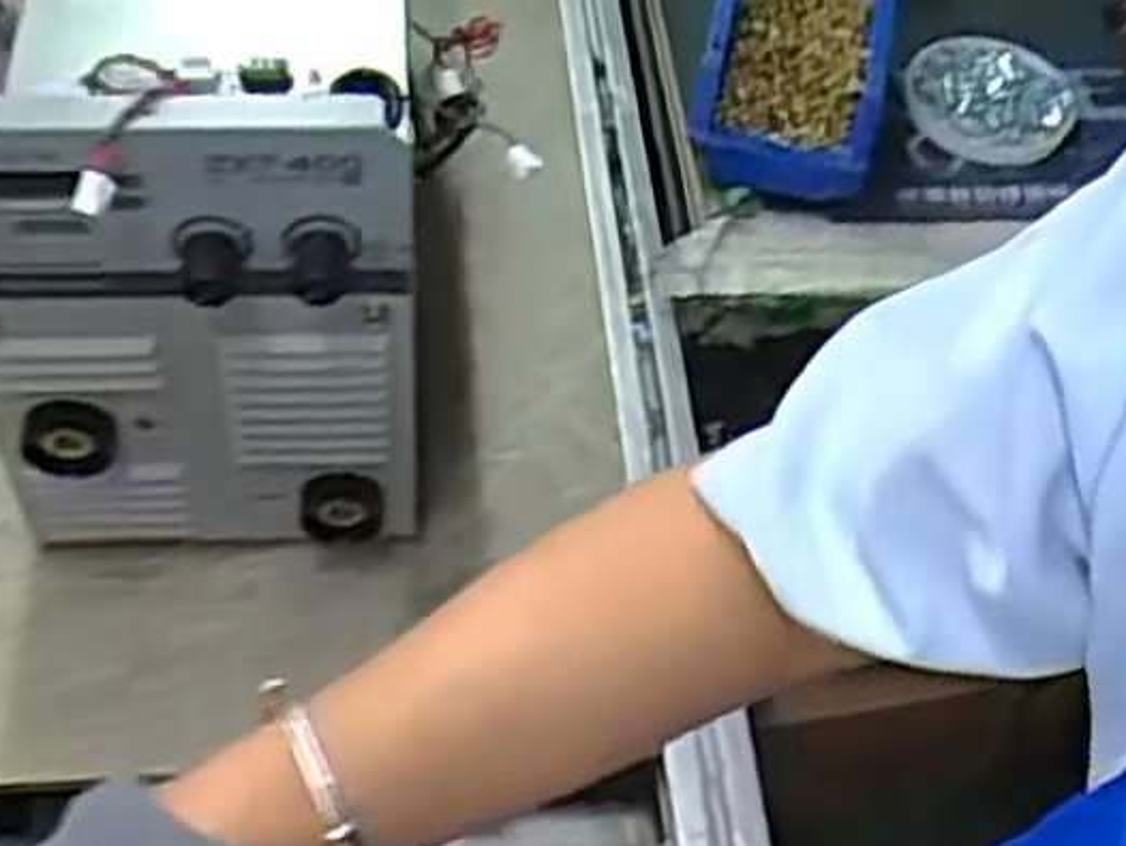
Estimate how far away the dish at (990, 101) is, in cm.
93.6
